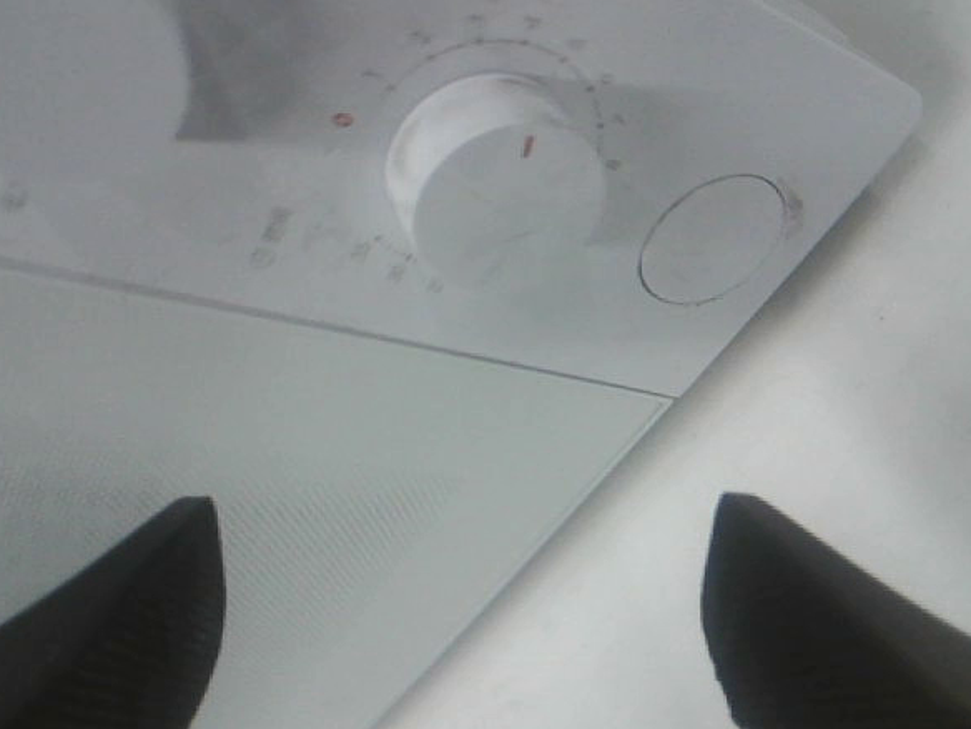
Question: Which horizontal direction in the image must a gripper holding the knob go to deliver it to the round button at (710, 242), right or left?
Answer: right

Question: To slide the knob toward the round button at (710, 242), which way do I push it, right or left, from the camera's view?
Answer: right

